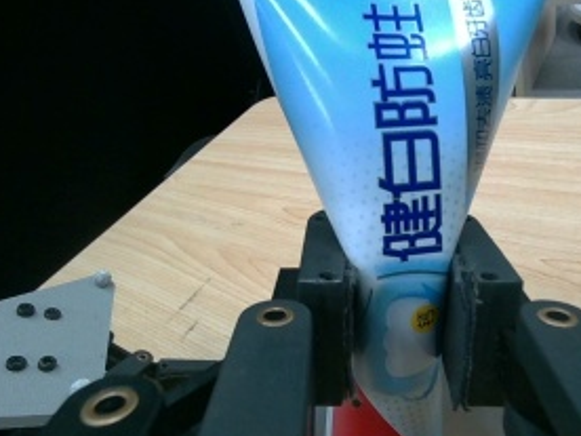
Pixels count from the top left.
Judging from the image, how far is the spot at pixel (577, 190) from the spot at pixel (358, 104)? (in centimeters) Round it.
Roughly 27 cm
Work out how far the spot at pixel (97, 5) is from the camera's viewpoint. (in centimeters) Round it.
Roughly 129 cm
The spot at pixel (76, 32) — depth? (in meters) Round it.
Roughly 1.27 m
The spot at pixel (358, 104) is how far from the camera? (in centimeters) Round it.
Roughly 7 cm
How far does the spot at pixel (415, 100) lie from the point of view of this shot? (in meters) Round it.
Roughly 0.07 m
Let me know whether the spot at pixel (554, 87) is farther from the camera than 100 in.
No
